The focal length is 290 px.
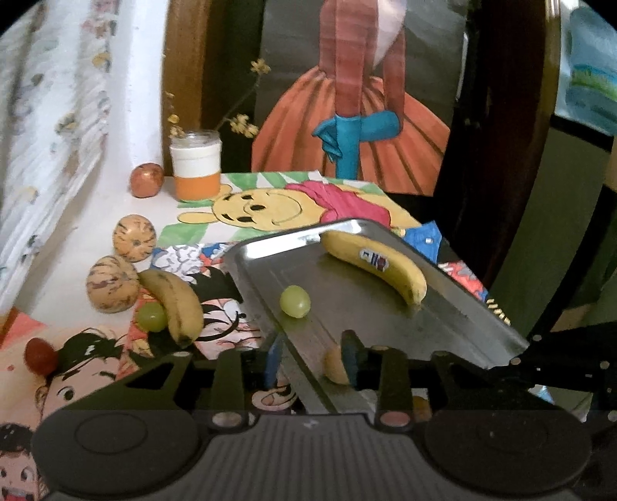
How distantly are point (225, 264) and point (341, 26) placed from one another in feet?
2.26

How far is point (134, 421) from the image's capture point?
0.168ft

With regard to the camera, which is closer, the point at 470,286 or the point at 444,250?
the point at 470,286

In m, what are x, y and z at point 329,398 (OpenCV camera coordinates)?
(0.013, 0.090, 0.181)

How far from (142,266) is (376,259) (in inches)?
9.95

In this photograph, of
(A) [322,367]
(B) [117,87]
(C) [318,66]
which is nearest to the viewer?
(A) [322,367]

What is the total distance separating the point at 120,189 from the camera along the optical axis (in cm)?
41.6

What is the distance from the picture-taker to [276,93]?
627mm

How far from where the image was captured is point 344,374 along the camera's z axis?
0.19 metres

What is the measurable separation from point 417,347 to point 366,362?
0.472 ft

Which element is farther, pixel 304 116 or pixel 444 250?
pixel 304 116

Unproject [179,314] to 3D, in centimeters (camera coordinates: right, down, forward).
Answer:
(-9.6, 3.4, 19.1)

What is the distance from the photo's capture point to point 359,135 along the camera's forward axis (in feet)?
2.40

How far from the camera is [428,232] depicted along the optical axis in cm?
37.4

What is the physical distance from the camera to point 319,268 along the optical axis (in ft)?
1.00

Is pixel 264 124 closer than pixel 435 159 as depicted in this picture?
Yes

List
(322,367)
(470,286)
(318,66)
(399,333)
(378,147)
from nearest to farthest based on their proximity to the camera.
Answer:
1. (322,367)
2. (399,333)
3. (470,286)
4. (318,66)
5. (378,147)

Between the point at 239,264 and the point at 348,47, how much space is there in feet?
2.16

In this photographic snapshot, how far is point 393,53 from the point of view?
0.60 m

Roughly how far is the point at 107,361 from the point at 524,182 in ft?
3.10

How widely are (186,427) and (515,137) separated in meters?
0.95

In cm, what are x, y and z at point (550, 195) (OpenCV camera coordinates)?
(64.3, -19.3, 55.0)

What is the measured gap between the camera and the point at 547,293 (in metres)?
0.59
